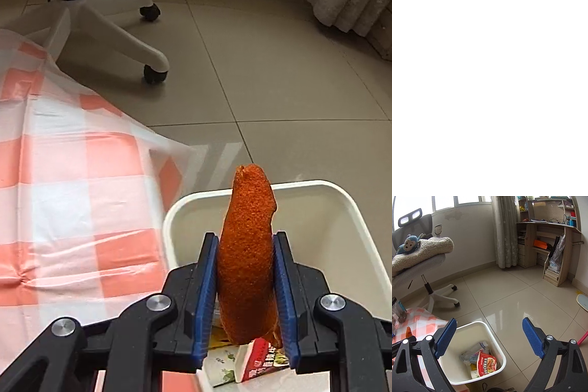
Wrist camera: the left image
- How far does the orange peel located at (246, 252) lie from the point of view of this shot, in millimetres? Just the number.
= 104
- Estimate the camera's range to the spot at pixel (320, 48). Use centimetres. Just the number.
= 104.5
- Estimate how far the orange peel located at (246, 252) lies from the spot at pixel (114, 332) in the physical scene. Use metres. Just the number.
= 0.052
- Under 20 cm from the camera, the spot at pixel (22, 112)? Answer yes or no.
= no
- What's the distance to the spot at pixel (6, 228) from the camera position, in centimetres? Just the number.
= 24.7
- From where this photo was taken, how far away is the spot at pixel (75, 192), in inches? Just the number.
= 11.0
